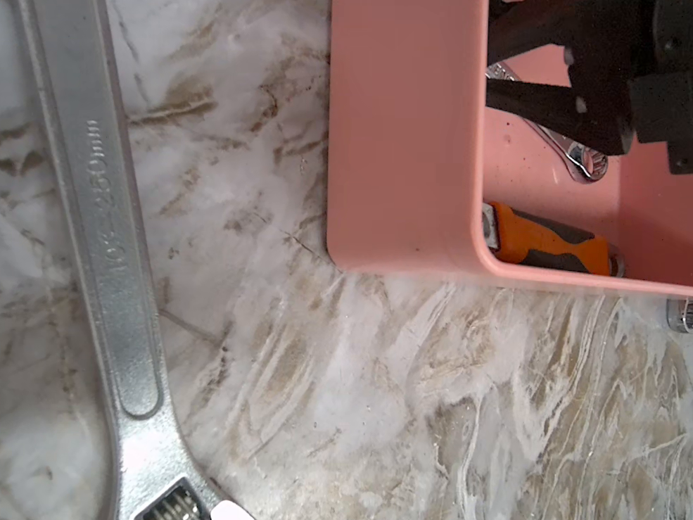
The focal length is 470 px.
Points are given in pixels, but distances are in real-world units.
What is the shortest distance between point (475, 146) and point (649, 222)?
0.224m

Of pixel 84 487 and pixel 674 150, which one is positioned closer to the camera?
pixel 84 487

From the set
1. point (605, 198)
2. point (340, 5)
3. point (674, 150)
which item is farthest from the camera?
point (605, 198)

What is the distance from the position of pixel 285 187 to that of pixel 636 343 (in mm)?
273

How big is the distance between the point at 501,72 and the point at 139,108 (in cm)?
17.8

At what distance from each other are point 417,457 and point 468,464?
36mm

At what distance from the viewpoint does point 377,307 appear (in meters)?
0.211

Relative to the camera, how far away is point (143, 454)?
0.459 feet

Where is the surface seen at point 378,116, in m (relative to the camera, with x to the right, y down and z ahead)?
(0.009, -0.044, 0.170)

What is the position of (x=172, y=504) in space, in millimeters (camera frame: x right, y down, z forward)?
(-58, 76, 143)

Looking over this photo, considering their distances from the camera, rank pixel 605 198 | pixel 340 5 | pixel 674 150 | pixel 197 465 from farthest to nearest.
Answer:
1. pixel 605 198
2. pixel 340 5
3. pixel 674 150
4. pixel 197 465

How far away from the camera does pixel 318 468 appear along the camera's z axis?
0.187 metres

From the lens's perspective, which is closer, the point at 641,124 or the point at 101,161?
the point at 101,161

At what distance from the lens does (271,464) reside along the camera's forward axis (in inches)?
6.89

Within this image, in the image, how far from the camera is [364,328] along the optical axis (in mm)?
206

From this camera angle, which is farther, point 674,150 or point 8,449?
point 674,150

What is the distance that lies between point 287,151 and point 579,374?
0.721 ft

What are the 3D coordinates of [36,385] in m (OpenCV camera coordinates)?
(-0.095, 0.036, 0.133)

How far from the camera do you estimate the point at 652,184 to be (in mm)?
306

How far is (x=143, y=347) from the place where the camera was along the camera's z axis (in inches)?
5.66

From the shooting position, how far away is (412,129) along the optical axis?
0.154 meters

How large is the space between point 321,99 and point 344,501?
0.157m

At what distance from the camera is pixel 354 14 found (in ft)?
0.617
